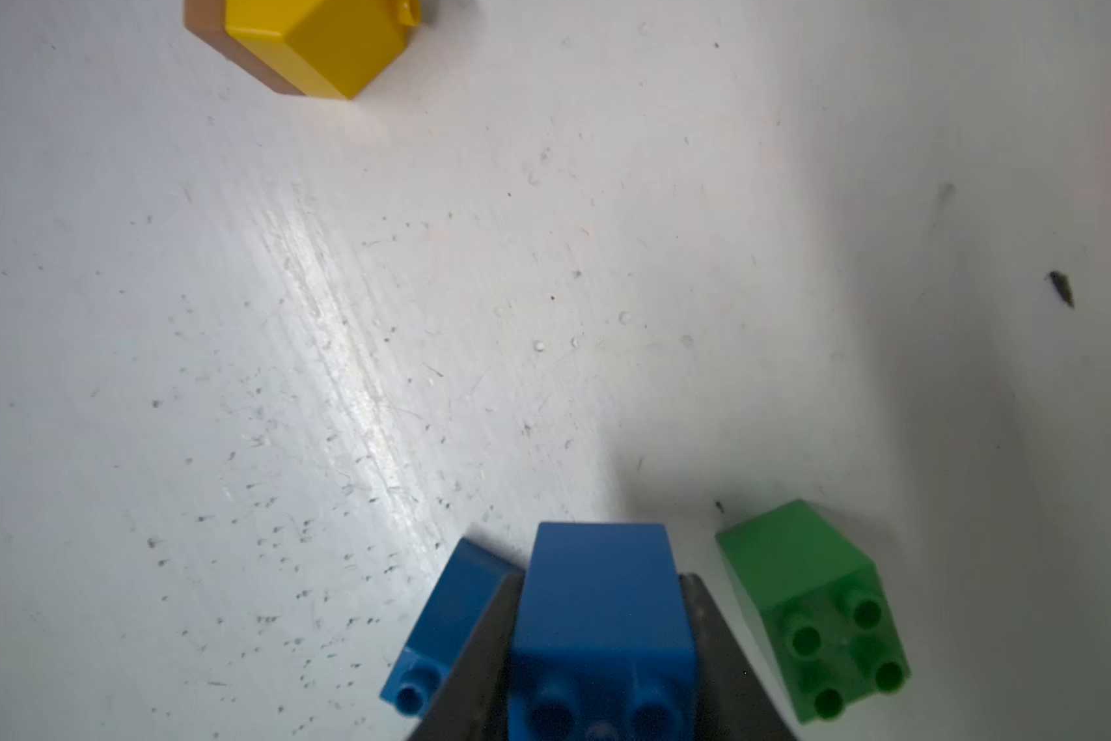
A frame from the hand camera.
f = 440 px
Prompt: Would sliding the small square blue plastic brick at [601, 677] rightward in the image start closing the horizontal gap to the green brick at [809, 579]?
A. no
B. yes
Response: B. yes

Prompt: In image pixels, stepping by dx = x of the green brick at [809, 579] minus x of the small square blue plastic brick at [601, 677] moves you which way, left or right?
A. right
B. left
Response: A. right

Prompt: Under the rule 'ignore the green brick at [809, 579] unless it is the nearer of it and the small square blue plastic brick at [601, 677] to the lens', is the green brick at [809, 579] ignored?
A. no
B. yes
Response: B. yes

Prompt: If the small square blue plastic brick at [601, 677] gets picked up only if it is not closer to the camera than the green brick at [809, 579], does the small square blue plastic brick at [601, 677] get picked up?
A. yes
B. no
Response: B. no

